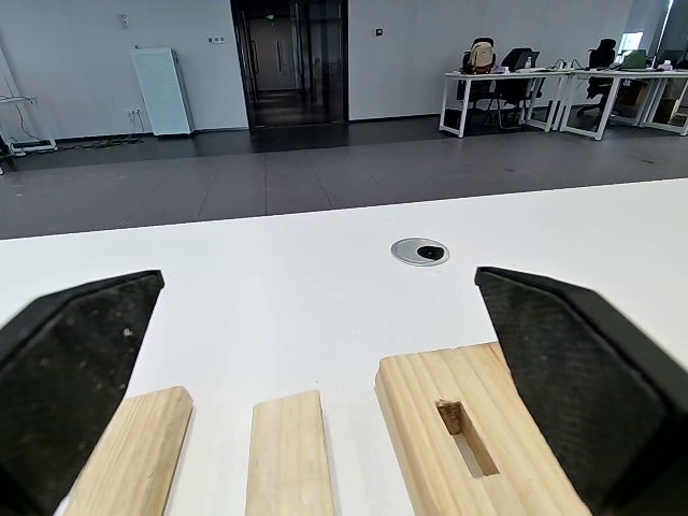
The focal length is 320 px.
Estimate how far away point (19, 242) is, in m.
0.429
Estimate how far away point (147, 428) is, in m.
0.166
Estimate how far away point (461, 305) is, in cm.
28.7
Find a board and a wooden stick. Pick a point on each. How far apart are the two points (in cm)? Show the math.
Board: pixel (474, 456), depth ~ 15.8 cm
Wooden stick: pixel (290, 484), depth ~ 14.5 cm
Gap across the image ~ 8.7 cm
Depth gap = 15.8 - 14.5 = 1.3 cm
Total distance = sqrt(gap across the image**2 + depth gap**2) = sqrt(8.7**2 + 1.3**2) = 8.8 cm
